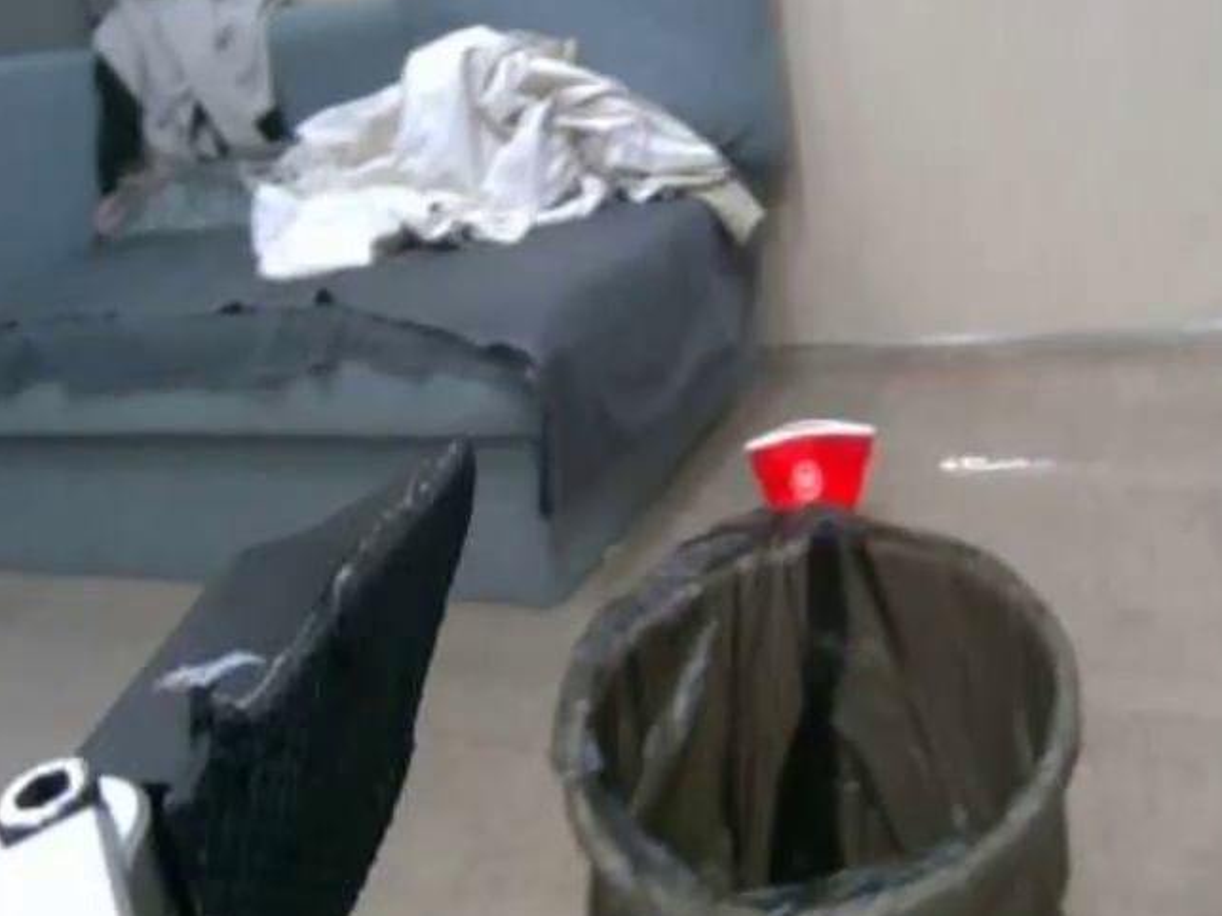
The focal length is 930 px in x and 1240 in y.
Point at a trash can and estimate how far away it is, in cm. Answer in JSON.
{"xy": [820, 728], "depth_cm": 57.4}
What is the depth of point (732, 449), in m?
1.38
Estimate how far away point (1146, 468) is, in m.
1.16
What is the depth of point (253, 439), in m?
1.15
